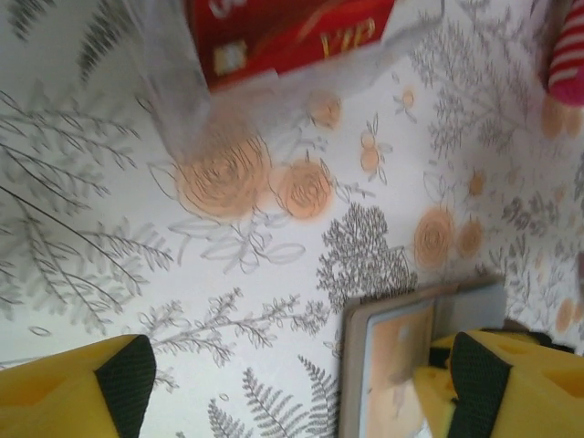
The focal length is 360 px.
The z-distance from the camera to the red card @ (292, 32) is 113 mm.
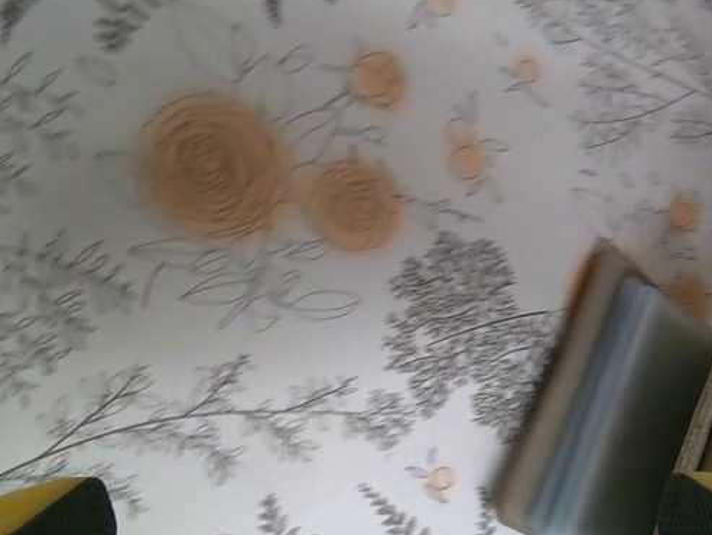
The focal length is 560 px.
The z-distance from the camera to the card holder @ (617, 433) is 183 mm.
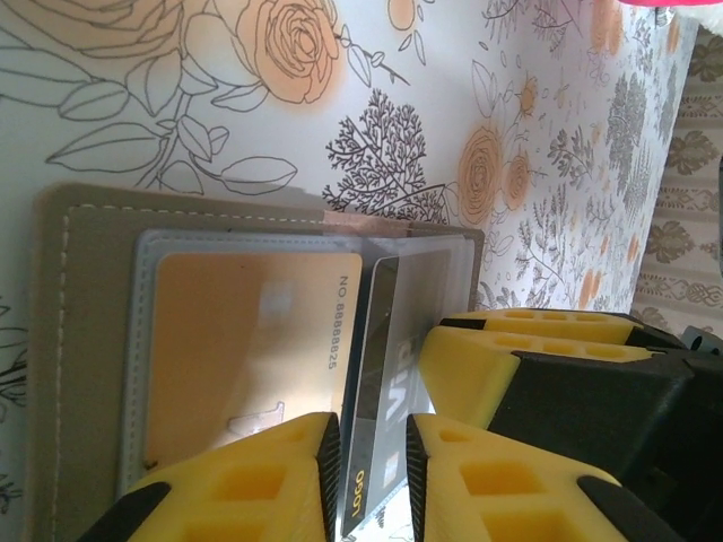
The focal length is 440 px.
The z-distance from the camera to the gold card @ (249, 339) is 92 mm.
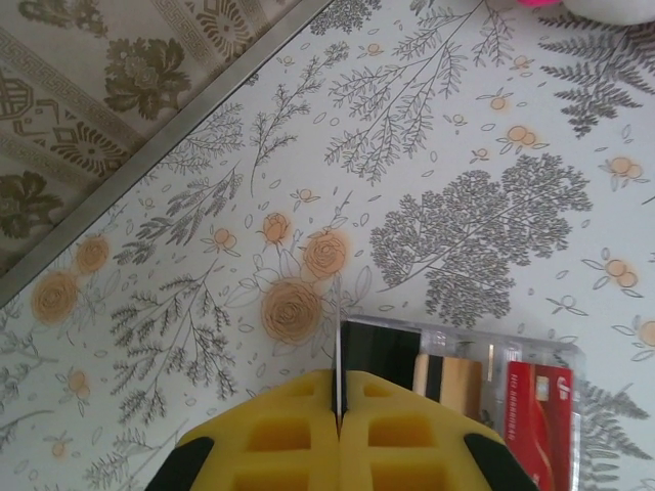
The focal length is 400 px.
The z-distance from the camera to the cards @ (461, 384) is 183 mm.
